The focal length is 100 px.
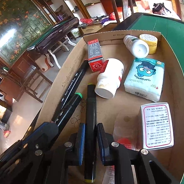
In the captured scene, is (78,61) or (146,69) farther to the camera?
(78,61)

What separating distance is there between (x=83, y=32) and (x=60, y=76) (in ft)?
8.572

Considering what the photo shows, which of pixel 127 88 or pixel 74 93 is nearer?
pixel 127 88

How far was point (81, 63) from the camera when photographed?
224mm

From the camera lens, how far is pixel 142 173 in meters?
0.044

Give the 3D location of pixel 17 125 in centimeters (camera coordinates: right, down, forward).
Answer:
(-161.8, 69.1, 153.8)

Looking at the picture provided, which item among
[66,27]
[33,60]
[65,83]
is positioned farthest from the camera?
[33,60]

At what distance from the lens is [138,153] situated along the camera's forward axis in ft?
0.205

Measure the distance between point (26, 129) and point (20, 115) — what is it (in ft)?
1.728

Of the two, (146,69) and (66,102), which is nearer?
(146,69)

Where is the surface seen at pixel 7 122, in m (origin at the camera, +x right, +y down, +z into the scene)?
(-2.459, 0.818, 1.891)

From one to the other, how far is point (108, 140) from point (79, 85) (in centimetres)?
12.0

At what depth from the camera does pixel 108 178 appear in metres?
0.079

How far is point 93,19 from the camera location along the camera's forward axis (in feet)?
6.429

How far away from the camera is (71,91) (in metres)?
0.169

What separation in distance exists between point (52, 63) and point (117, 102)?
2292mm

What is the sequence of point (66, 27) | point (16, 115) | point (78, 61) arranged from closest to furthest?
point (78, 61) < point (66, 27) < point (16, 115)

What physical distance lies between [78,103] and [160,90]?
0.409 feet

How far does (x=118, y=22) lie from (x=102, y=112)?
0.877 meters

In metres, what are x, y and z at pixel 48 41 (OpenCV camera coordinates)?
(-0.599, -0.726, 1.140)

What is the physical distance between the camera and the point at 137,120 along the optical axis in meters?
0.110

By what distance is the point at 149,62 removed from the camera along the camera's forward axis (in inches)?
5.15

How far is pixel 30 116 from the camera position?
1453 mm
